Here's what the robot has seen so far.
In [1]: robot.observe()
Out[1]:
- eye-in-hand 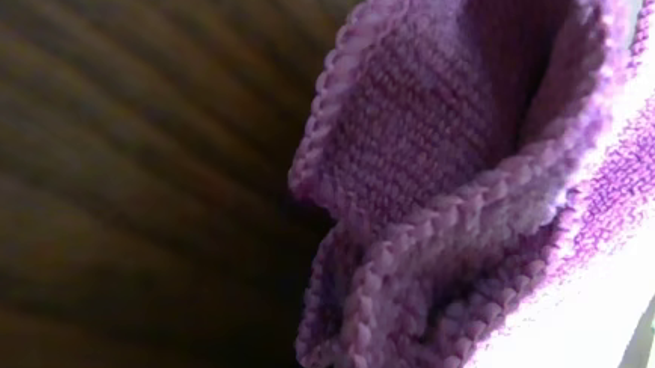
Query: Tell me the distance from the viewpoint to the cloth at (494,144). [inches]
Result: 2.8 inches.
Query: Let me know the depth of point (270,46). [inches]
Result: 2.8 inches.
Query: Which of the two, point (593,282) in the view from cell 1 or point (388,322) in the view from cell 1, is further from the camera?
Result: Point (593,282) in the view from cell 1.
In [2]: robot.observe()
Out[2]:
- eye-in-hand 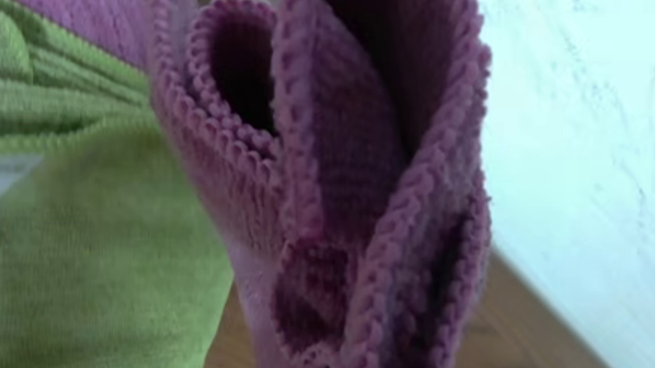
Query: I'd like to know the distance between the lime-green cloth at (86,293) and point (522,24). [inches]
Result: 10.3 inches.
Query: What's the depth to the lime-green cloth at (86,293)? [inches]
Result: 6.8 inches.
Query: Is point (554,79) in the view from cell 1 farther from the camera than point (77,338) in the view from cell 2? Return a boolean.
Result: False
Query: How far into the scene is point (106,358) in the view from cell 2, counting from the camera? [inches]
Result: 7.2 inches.
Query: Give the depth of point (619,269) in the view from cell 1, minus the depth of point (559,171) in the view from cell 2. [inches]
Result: -11.6 inches.
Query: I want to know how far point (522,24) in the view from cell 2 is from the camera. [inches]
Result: 11.1 inches.
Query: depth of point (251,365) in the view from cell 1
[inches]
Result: 3.1 inches.
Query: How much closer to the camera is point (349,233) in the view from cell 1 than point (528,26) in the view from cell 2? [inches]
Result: 8.2 inches.
